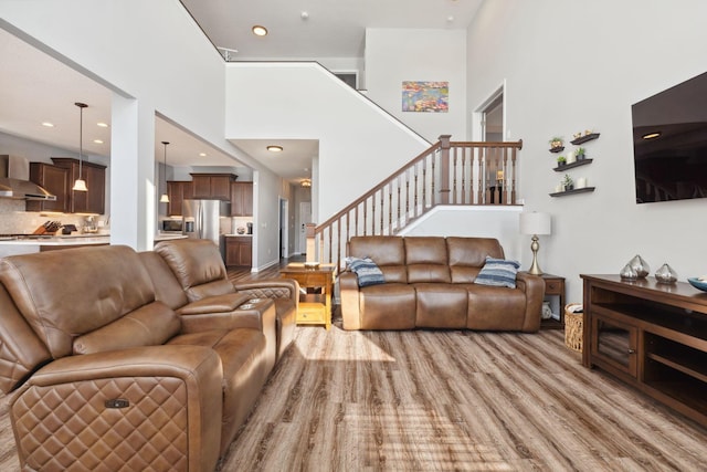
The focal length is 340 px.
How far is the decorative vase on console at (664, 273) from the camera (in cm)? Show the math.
Edges: (654, 275), (677, 275)
Real size: about 15.2 cm
Apparent size = 677 - 654 = 23 px
Distance = focal length * real size / apparent size = 340 * 15.2 / 23 = 224.7 cm
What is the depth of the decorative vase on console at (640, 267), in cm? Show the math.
Edges: (633, 256), (646, 276)
Real size: about 17.5 cm
Apparent size = sqrt((646 - 633)^2 + (276 - 256)^2) = 24 px
Distance = focal length * real size / apparent size = 340 * 17.5 / 24 = 247.9 cm
